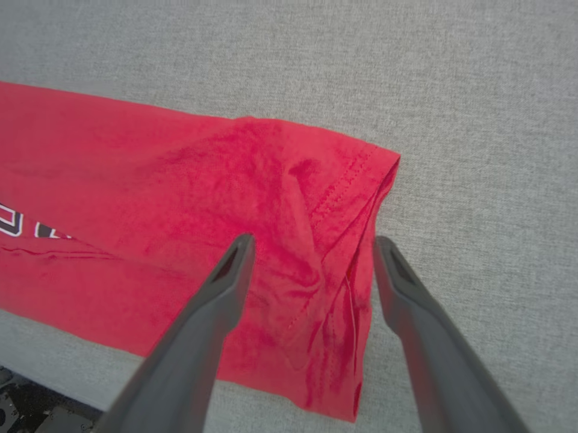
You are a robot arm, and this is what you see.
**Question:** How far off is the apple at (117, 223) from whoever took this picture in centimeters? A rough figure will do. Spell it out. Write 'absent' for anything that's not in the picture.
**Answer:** absent

**Question:** Give the pixel coordinates of the garment. Write 'absent' for anything that's not in the picture.
**Answer:** (157, 181)

**Question:** If I'm looking through this camera, how far away is pixel (24, 49) in centimeters? A rough figure will do. Spell it out.
**Answer:** twenty-four centimetres

